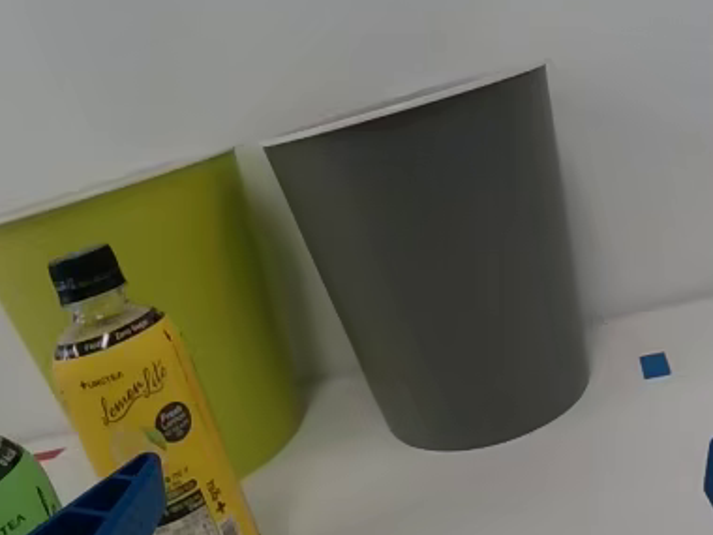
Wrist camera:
1. Is the gray bin at <449, 258> narrow enough for fingers limited to a 0.08 meters opening? True or false?
False.
2. If the gray bin at <449, 258> were slid to the yellow bottle, which way would it move in the image, down or up?
Down.
3. Horizontally in the image, is the gray bin at <449, 258> on the left or the right of the yellow bottle?
Right.
